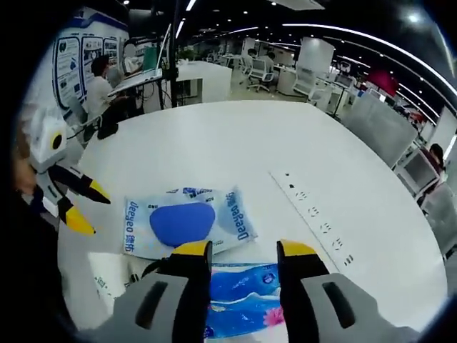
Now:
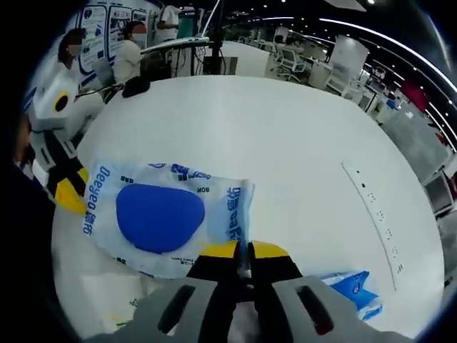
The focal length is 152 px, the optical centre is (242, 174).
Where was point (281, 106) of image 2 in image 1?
[219, 130]
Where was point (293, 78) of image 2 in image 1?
[262, 89]
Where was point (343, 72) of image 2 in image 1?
[310, 74]
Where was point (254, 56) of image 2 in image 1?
[219, 75]
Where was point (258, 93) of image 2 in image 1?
[202, 120]
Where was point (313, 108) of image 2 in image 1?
[252, 124]
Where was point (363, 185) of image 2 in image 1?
[292, 186]
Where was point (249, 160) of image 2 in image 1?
[181, 182]
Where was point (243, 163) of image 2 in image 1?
[176, 185]
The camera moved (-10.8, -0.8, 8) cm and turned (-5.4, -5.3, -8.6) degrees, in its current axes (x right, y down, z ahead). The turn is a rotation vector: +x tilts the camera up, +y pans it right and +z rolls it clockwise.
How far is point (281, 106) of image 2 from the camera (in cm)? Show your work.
Match in image 1: (219, 130)
Lens distortion: too large to triangulate
Depth ≈ 36.2 cm
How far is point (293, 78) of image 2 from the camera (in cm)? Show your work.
Match in image 1: (262, 89)
Lens distortion: too large to triangulate
Depth ≈ 333.9 cm
